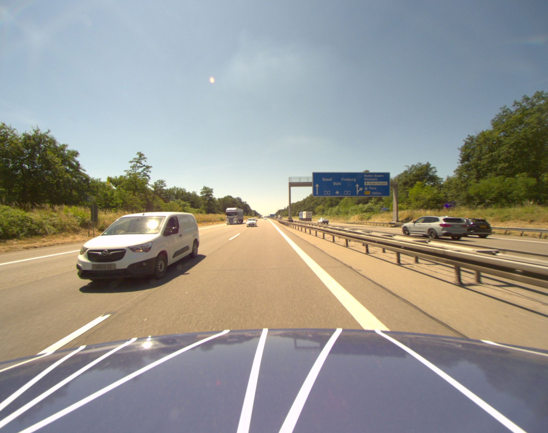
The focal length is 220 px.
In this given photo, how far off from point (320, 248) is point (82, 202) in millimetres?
36888

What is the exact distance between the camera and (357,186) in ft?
134

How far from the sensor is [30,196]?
911 inches

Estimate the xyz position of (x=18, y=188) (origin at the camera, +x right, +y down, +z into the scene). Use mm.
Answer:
(-30147, -3259, 24591)

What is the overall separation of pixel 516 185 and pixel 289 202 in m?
29.1

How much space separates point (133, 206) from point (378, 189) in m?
43.1

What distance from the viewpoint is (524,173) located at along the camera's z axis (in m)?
26.7

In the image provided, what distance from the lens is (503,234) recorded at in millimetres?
12113

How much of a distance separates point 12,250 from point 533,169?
51696mm

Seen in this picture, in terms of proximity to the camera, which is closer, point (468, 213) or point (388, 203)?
point (468, 213)

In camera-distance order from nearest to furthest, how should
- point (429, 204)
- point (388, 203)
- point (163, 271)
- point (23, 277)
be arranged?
point (163, 271) → point (23, 277) → point (429, 204) → point (388, 203)

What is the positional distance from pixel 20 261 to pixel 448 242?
75.5 ft

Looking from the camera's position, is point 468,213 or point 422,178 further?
point 422,178

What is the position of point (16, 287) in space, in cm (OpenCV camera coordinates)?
(-684, 187, 547)

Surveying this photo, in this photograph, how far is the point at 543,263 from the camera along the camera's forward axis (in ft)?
26.5

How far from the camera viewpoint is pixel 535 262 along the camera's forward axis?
848cm

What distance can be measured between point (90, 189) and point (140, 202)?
1050cm

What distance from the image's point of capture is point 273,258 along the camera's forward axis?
28.3 ft

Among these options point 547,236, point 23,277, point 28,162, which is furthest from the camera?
point 28,162

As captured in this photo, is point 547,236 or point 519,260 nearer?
point 519,260

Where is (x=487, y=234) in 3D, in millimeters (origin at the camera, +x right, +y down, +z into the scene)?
(11390, 957, 12179)

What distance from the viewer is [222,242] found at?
47.1 ft

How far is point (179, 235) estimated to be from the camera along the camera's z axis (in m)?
7.01
